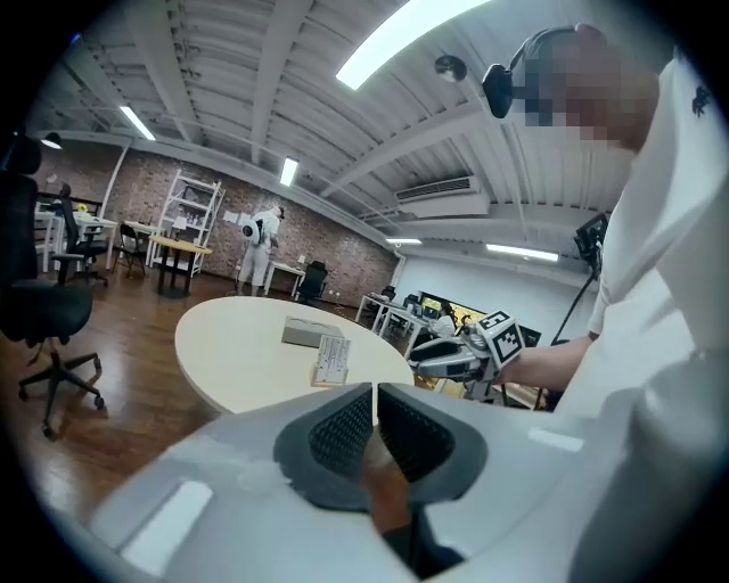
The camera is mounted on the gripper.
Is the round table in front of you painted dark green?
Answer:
No, its top is pale cream.
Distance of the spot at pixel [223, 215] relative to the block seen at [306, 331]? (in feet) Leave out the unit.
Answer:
14.1
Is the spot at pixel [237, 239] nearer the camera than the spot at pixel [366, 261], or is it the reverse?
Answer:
spot at pixel [237, 239]
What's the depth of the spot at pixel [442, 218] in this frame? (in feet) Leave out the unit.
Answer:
10.4
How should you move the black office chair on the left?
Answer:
Roll it gently on its wheels
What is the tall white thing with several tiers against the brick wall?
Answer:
A shelving unit
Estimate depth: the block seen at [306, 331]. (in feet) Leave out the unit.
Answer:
2.0
